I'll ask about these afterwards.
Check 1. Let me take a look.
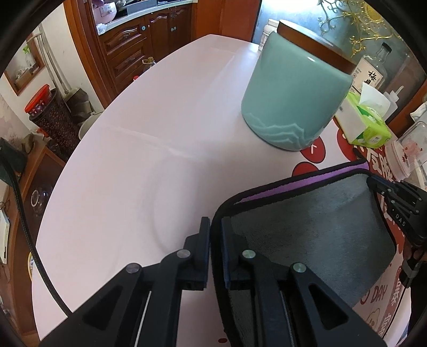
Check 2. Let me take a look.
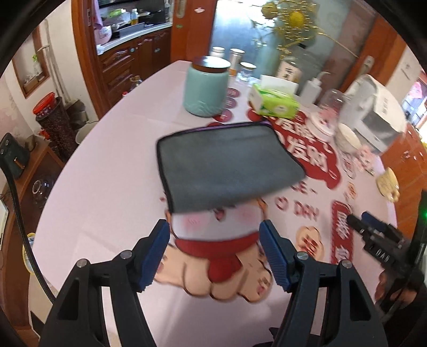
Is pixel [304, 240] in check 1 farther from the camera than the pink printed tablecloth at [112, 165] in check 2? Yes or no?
No
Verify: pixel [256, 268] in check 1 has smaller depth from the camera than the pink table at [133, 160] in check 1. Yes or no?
Yes
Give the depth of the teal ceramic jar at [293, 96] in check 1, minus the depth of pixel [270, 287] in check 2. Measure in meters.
-0.110
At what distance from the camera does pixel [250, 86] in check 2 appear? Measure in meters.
0.524
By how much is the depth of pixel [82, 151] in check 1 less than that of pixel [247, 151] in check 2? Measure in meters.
0.175
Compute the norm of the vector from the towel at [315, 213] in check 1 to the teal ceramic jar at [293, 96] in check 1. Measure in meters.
0.122
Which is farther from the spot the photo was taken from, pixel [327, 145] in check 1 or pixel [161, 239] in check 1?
pixel [327, 145] in check 1
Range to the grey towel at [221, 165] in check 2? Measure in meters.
0.316
